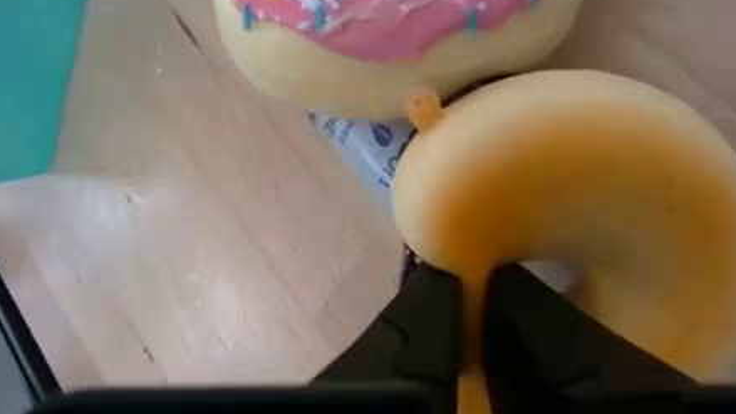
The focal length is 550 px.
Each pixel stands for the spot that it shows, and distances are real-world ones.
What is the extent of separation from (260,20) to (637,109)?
6.9 centimetres

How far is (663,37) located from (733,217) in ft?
0.177

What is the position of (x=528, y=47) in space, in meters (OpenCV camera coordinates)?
(0.031, -0.030, 0.100)

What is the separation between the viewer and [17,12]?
0.257 meters

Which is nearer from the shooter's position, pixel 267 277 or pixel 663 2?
pixel 663 2

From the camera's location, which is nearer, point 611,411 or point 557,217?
point 611,411

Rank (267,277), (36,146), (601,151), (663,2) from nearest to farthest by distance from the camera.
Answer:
(601,151)
(663,2)
(267,277)
(36,146)

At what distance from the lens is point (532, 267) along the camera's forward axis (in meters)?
0.103

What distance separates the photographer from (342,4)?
95mm

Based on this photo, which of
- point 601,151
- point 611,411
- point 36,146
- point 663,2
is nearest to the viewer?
point 611,411

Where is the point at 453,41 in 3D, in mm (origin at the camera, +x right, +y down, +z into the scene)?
(15, -30, 94)

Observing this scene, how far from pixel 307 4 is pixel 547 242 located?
6.0 cm

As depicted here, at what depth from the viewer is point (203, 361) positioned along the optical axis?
0.249m

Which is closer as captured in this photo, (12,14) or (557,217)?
(557,217)

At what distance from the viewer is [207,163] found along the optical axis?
9.19 inches

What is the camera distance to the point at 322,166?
7.65 inches

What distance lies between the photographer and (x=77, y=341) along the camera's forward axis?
12.56 inches

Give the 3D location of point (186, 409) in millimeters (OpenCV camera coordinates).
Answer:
(-11, 13, 36)

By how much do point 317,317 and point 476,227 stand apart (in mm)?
122

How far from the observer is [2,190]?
1.173ft

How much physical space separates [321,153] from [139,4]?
12.6 centimetres

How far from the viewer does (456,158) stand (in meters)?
0.092

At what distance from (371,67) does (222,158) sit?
144mm
